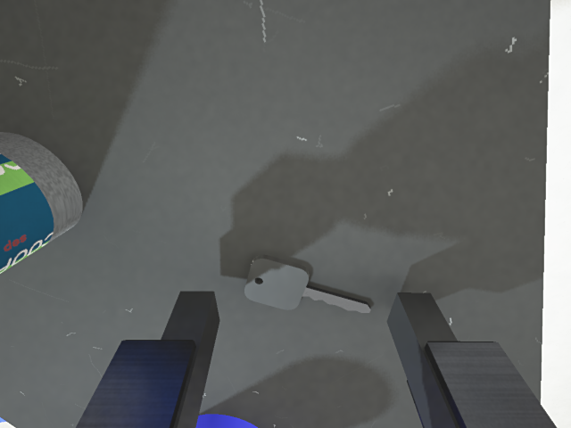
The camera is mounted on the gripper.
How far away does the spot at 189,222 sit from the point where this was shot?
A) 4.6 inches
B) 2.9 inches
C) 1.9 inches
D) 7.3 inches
A)
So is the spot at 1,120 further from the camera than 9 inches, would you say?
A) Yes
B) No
B)
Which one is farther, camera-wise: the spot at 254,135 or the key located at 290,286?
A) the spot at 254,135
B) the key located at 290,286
B)
